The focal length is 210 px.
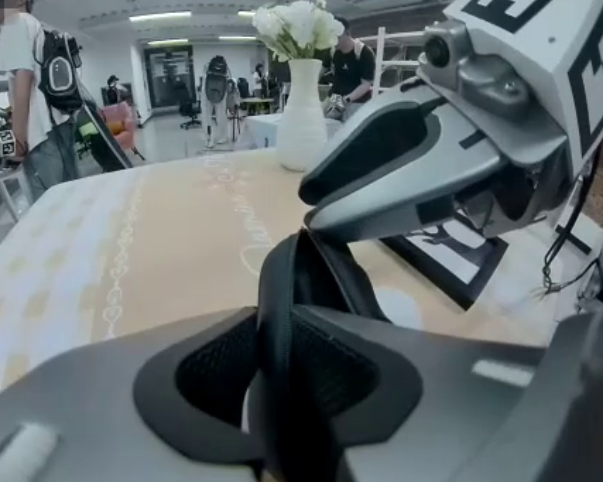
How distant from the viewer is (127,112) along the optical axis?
6.644 feet

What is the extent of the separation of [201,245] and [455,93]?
25.2 centimetres

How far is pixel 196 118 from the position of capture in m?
3.839

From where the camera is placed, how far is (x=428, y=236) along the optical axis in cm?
25.5

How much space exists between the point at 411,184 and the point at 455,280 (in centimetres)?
16.3

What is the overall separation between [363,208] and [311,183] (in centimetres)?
4.7

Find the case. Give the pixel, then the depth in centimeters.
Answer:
(283, 327), 11.0 centimeters

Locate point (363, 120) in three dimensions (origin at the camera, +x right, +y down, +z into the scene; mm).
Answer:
(43, -77, 124)

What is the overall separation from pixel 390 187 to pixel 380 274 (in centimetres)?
14.0

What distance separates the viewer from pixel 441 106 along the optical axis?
0.303ft

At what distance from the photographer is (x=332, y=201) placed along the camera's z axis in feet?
0.381

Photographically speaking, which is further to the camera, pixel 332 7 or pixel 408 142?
pixel 332 7

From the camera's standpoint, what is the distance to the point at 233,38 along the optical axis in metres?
3.360

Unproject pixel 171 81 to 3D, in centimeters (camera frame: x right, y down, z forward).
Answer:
(-301.7, -370.2, 353.1)

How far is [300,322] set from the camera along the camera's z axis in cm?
10.2

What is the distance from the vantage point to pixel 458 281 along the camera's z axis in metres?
0.196

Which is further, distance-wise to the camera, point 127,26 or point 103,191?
point 127,26

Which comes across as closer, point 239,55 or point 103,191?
point 103,191
